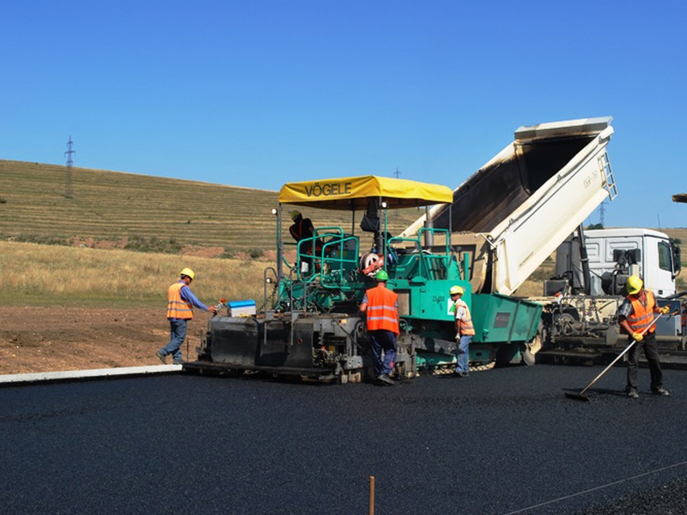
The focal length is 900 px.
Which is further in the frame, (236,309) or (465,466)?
(236,309)

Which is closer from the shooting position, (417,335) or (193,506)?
(193,506)

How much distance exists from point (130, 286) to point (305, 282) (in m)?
13.8

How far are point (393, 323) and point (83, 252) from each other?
22.9 metres

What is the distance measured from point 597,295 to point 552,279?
1039 millimetres

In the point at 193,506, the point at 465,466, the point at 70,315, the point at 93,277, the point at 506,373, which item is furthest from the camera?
the point at 93,277

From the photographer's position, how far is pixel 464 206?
1329 cm

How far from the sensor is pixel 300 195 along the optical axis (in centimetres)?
1068

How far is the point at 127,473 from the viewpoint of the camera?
19.1ft

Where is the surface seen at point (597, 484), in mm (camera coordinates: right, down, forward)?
(1630, 1453, 5719)

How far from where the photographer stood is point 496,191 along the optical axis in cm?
1362

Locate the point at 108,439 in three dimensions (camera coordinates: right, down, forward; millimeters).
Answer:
(-1788, 1386, 6843)

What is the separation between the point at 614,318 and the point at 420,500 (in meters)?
8.46

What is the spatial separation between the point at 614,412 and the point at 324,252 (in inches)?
160

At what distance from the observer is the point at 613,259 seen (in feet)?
51.9

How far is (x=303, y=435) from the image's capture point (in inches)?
279

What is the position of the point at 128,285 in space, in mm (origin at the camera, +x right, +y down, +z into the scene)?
(-5614, 721, 23459)

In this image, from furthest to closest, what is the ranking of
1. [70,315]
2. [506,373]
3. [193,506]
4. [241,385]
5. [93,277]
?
[93,277]
[70,315]
[506,373]
[241,385]
[193,506]

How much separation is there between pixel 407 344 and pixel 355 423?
9.42ft

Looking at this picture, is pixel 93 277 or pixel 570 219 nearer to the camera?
pixel 570 219

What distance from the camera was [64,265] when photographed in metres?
26.9

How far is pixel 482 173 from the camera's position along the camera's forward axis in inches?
532

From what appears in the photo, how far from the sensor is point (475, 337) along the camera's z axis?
11508 mm
